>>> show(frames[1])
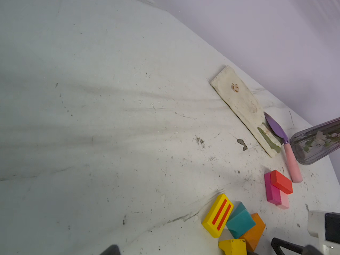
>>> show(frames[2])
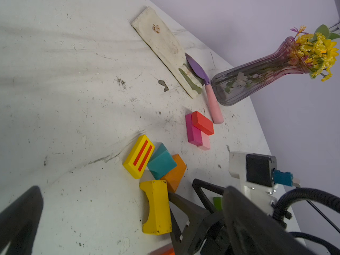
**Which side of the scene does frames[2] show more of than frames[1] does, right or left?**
Right

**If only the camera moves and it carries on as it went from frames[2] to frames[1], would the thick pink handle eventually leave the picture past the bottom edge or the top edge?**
The bottom edge

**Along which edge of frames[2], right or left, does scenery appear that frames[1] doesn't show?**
Right

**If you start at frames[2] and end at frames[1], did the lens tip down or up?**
Up

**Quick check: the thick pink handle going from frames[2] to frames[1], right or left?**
Right

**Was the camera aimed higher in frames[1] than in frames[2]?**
Yes

